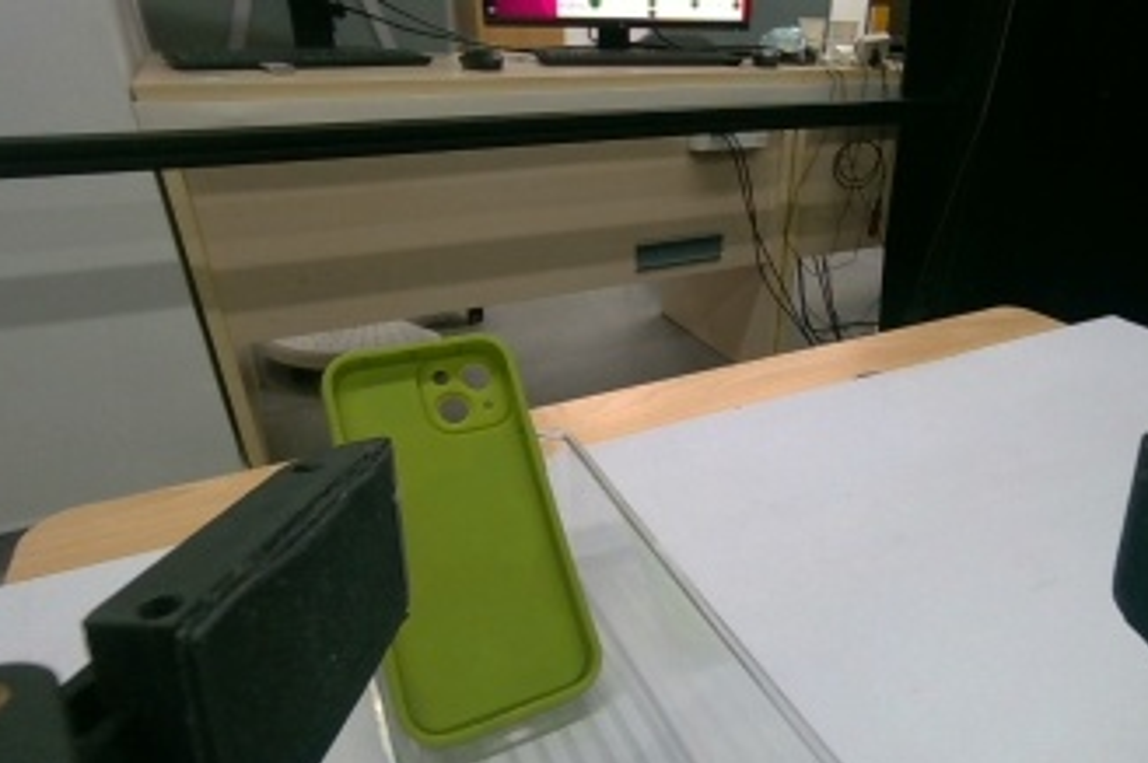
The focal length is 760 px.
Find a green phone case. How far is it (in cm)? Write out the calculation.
Location: (491, 656)
Endpoints: (421, 344), (506, 723)
Span in the image = √((506 − 421)² + (723 − 344)²) = 388 px
Actual span ≈ 15.2 cm
Depth = focal length × actual span ÷ span in the image = 760 × 15.2 ÷ 388 = 29.8 cm
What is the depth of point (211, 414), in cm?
130.7
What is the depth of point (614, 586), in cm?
35.1
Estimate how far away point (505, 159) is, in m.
1.38
